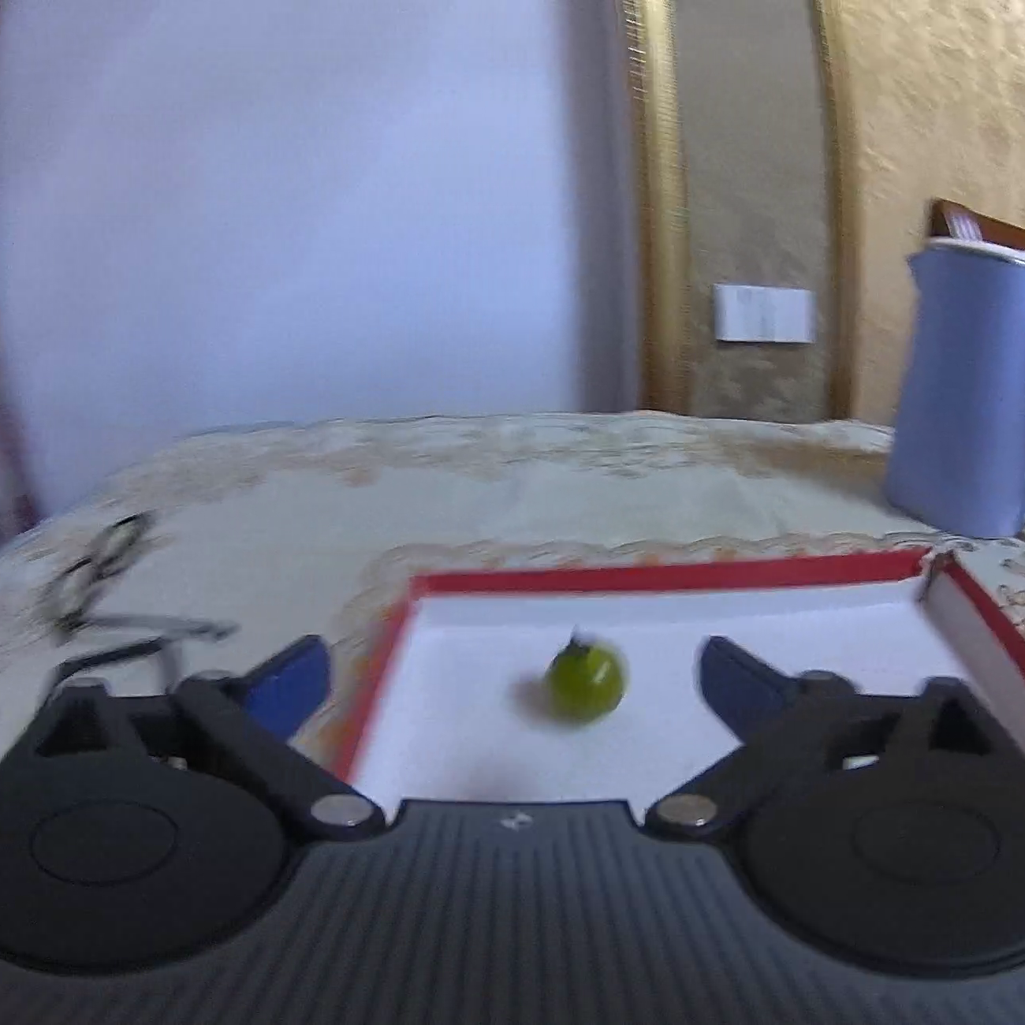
The distance from the camera to the green tomato is 23.5 cm.
In reality, the green tomato is 3.4 cm wide.
The green tomato located at (587, 674) lies at a distance from the blue kettle located at (972, 453) of about 36.1 cm.
